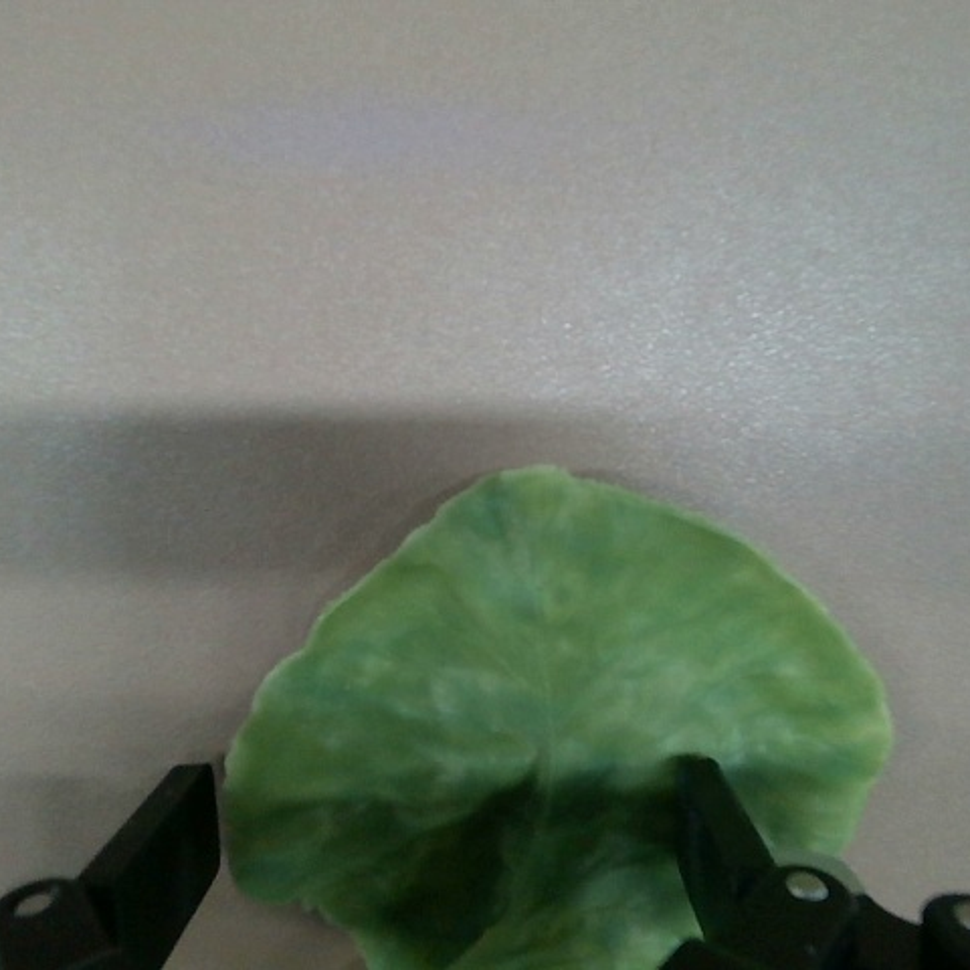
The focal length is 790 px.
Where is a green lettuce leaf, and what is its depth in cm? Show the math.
Pixel: (554, 690)
Edges: (352, 934), (770, 566)
Size in pixels = √((770 − 352)² + (934 − 566)²) = 557 px
Actual size ≈ 9.6 cm
Distance from the camera = focal length × actual size / size in pixels = 790 × 9.6 / 557 = 13.6 cm
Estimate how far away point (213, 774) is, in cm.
14.8
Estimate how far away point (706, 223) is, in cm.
13.4
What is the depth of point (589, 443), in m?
0.14
